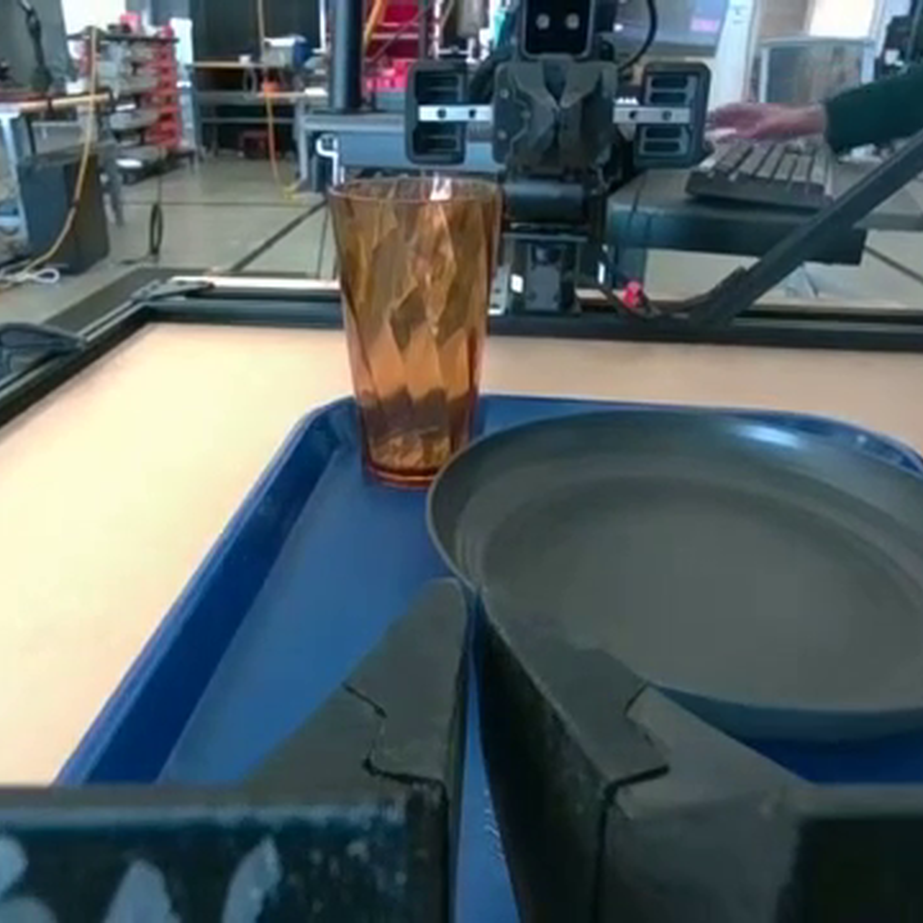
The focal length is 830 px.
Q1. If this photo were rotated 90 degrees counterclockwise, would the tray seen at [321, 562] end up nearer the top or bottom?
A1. Bottom.

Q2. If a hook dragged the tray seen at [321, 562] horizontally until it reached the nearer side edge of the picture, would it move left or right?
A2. Left.

